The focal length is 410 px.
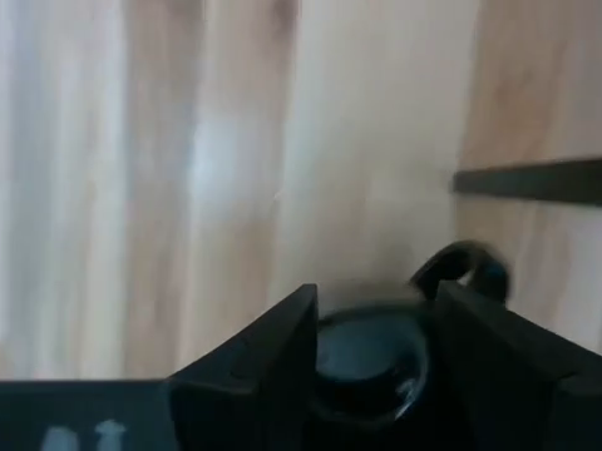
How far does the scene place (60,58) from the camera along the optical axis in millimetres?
205

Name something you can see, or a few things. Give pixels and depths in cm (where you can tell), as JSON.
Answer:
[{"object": "black mug", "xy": [370, 363]}, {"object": "shelf bar", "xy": [597, 178], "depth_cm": 10.0}]

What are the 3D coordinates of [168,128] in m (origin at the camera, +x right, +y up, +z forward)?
(-0.064, 0.047, 0.205)

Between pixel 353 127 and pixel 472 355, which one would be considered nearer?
pixel 472 355

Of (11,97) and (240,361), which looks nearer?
(240,361)

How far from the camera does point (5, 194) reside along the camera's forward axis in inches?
8.34

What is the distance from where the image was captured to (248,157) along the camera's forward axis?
0.20 meters

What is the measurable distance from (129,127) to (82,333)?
108mm

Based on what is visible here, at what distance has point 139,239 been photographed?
8.29 inches

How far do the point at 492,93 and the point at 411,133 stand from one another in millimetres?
45

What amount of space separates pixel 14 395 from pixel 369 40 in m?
0.20

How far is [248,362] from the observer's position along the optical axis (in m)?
0.07

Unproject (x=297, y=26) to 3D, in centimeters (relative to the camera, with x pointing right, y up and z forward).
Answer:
(-0.1, 9.6, 19.8)

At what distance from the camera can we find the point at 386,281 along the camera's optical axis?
0.21m

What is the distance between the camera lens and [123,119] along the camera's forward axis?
0.675 ft

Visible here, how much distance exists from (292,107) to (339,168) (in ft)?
0.12

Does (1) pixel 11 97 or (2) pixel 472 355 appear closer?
(2) pixel 472 355

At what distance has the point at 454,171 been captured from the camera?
20.0 centimetres
